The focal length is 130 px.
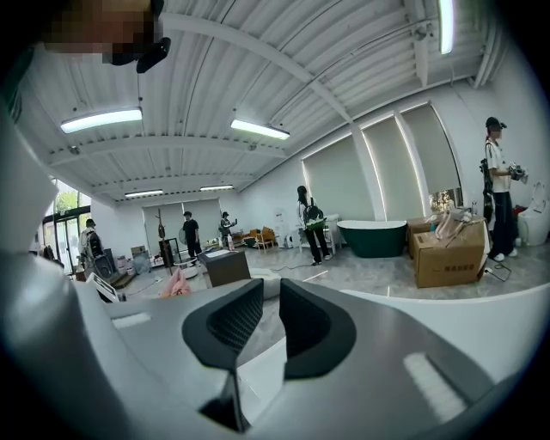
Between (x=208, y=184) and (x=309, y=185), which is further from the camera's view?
(x=208, y=184)

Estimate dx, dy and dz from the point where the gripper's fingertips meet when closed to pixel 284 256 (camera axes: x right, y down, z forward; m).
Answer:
(0.284, 0.973, 3.036)

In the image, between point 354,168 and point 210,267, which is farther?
point 354,168

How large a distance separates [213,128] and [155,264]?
5.067 metres

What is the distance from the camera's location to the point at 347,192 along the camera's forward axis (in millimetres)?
2675

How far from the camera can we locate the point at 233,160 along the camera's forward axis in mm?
3341

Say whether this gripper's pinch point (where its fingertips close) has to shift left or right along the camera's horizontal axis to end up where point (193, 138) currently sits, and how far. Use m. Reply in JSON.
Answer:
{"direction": "left", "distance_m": 1.432}

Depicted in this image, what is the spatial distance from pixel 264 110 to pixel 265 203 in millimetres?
3208

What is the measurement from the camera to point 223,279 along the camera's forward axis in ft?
4.226

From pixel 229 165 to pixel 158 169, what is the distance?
6.358 ft

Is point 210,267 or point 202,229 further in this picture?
point 202,229

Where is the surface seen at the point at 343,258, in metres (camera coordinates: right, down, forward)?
(1.329, 0.811, 2.215)

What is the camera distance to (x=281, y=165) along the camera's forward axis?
3943 mm

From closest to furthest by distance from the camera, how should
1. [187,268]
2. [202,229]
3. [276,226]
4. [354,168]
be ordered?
[354,168], [187,268], [276,226], [202,229]

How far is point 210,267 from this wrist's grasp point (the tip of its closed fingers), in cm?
138.3

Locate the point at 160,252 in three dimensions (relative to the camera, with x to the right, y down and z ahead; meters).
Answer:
(-4.197, 1.380, 3.869)

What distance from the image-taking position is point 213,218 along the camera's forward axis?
15.536ft

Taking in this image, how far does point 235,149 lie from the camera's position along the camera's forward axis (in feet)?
8.174

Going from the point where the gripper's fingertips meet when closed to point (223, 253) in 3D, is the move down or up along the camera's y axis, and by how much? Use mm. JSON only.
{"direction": "down", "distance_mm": 428}

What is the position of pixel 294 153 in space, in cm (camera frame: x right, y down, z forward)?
(56.5, -163.1, 321.3)

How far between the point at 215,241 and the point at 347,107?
18.420 ft

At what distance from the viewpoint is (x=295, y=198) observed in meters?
3.741

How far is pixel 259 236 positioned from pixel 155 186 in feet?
11.738

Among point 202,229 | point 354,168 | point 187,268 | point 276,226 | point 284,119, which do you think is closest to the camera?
point 284,119

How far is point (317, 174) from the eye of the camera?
316.2cm

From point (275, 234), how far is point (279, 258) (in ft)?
4.506

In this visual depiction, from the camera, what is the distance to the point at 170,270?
6.705 feet
